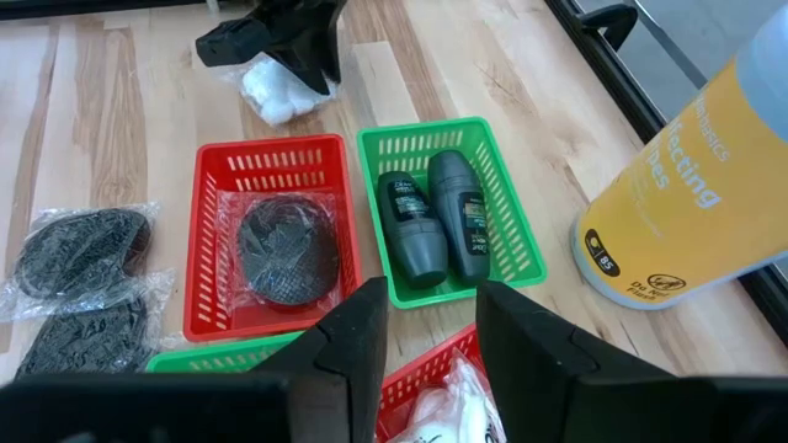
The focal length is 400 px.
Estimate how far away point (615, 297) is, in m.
0.327
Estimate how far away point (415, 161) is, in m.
0.362
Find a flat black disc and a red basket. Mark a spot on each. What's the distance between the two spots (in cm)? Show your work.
Flat black disc: pixel (286, 251), depth ≈ 30.5 cm
Red basket: pixel (424, 368), depth ≈ 24.9 cm
Offset across the image ≈ 12.2 cm
Depth offset = 30.5 - 24.9 = 5.6 cm
Total distance = √(offset across the image² + depth offset²) = √(12.2² + 5.6²) = 13.4 cm
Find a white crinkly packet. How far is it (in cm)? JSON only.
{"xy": [277, 91], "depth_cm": 38.0}
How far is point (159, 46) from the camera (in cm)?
43.4
